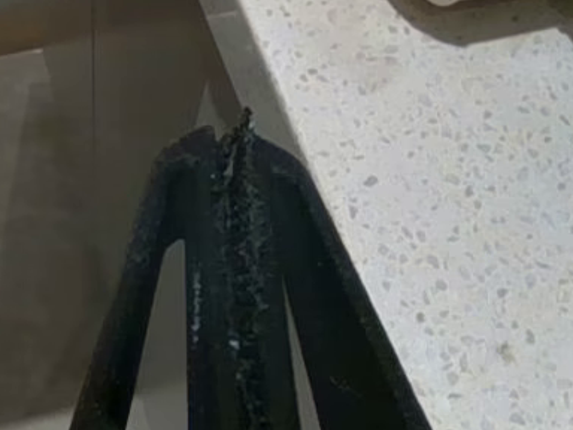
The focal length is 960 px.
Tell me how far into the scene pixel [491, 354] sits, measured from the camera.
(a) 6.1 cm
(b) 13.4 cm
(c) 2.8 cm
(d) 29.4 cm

(d)

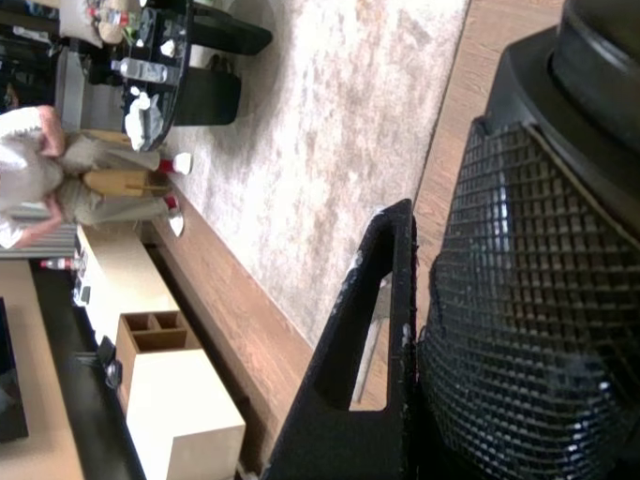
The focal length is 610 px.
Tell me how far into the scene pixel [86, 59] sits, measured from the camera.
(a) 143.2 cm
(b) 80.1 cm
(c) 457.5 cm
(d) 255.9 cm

(c)

